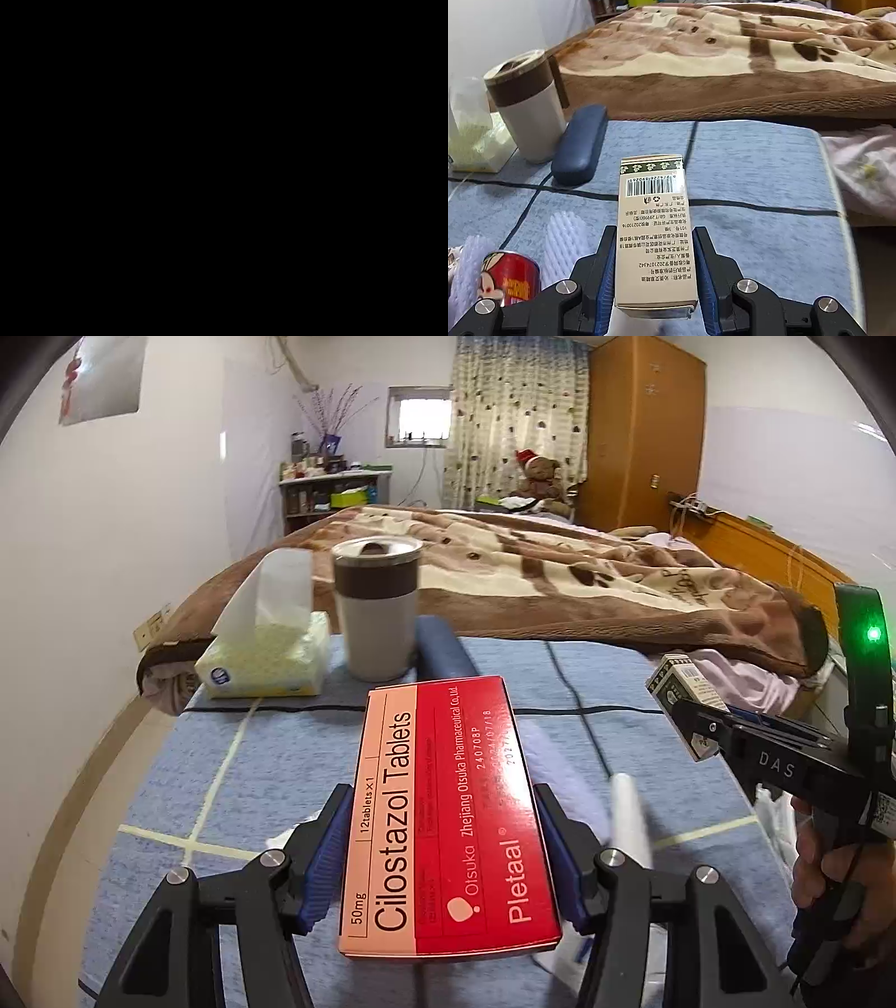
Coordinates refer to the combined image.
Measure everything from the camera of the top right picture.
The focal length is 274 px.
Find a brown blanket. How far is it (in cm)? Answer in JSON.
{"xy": [792, 65], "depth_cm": 59.1}
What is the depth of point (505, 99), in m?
0.284
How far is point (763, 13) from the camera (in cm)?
118.9
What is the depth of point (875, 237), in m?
0.420
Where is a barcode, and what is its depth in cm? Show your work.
Position in the image: (653, 186)
Endpoints: (626, 187), (676, 183)
Span in the image = √((676 − 626)² + (187 − 183)²) = 50 px
Actual span ≈ 2.2 cm
Depth = focal length × actual span / span in the image = 274 × 2.2 / 50 = 12.1 cm
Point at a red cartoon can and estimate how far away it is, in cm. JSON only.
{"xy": [508, 280], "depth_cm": 16.3}
